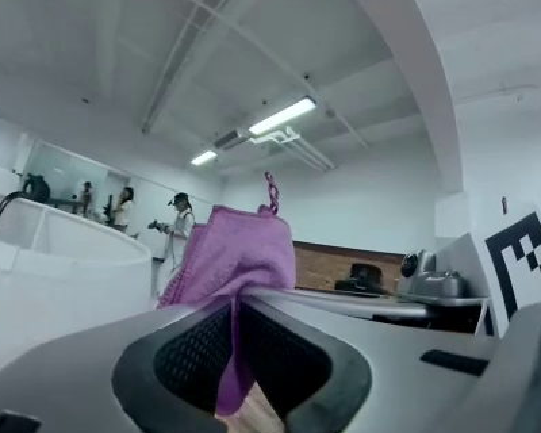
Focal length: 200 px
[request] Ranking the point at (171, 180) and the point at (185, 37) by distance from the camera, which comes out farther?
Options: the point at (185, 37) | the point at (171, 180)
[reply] the point at (171, 180)
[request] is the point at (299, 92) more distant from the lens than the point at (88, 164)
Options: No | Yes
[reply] No
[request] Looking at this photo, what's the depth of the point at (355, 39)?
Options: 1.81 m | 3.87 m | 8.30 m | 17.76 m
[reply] 1.81 m
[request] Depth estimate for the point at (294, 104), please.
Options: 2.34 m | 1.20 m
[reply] 2.34 m
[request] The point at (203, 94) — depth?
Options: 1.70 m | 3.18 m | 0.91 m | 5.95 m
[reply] 3.18 m
